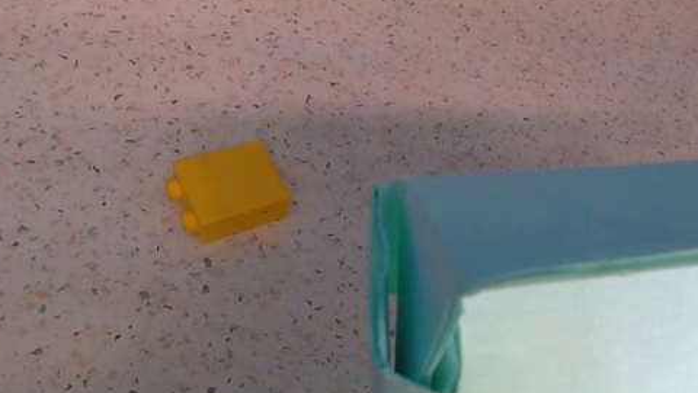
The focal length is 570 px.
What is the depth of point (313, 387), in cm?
21.6
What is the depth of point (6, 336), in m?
0.193
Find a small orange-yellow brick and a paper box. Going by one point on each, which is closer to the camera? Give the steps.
Small orange-yellow brick: pixel (230, 189), depth ~ 22.7 cm
Paper box: pixel (630, 357), depth ~ 10.2 cm
Comparison: 10.2 < 22.7
Closer to the camera: paper box
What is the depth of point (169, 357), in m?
0.206
